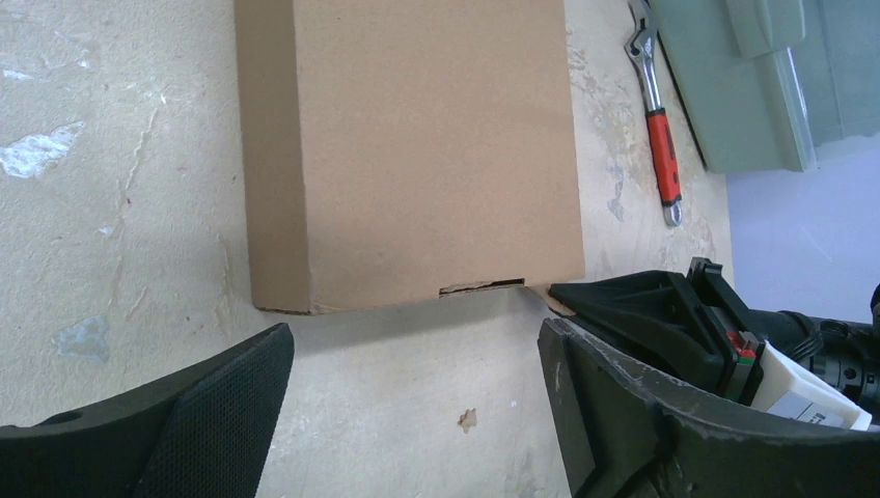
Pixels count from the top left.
**Tell me how much farther the gripper must advance to line up with the box at (408, 129).**
Approx. 91 millimeters.

**Which way, and how far, should the hand shift sideways to be centered on the box at (408, 129)?**
Left: 9 millimeters.

